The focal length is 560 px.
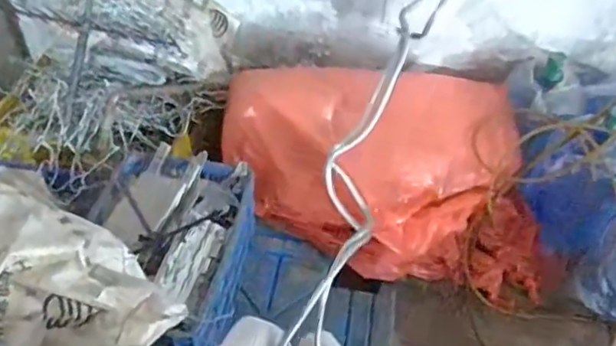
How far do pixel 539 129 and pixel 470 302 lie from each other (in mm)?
518

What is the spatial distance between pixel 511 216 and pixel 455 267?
9.23 inches

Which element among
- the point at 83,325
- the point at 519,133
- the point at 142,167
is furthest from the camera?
the point at 519,133

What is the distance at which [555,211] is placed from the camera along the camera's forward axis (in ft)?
5.386

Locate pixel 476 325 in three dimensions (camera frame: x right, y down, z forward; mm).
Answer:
(468, 424, 1565)

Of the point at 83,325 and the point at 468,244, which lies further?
the point at 468,244

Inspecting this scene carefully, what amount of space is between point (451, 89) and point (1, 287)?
4.004 ft

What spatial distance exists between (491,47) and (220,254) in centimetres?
108.8

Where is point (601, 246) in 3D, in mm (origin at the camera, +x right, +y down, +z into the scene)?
(812, 204, 1561)

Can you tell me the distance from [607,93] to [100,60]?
1.464m

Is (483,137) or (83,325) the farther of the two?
(483,137)

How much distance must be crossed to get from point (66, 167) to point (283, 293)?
68.4 cm

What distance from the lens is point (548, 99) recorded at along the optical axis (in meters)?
1.645

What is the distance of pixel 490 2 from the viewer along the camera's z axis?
1712mm

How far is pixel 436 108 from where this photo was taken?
160.3 centimetres

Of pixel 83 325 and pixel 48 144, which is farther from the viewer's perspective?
pixel 48 144

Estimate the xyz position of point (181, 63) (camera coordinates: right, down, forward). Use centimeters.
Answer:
(-37.0, -31.9, 164.9)

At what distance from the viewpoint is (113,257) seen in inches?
46.04

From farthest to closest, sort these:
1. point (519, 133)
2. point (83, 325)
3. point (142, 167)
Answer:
point (519, 133) → point (142, 167) → point (83, 325)

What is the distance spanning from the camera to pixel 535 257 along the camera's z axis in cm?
158.9

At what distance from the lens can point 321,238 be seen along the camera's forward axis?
158.1cm

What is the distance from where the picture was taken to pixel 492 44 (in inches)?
69.97

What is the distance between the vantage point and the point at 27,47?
2001 millimetres
